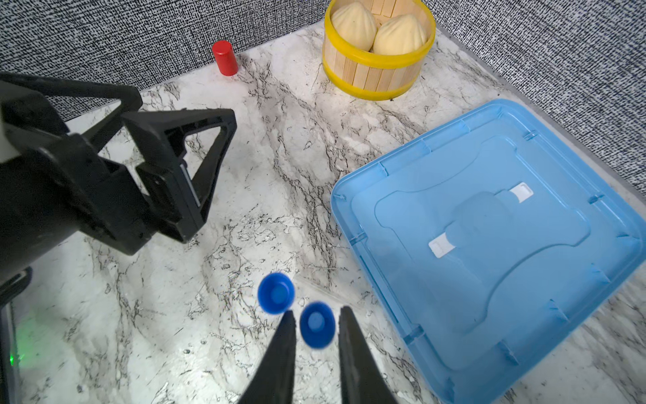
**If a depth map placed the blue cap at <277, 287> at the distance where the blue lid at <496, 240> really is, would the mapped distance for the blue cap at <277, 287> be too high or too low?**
too high

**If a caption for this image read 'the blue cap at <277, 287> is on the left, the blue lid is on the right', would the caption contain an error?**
no

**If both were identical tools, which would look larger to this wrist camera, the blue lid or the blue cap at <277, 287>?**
the blue cap

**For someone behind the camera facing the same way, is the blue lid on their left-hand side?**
no

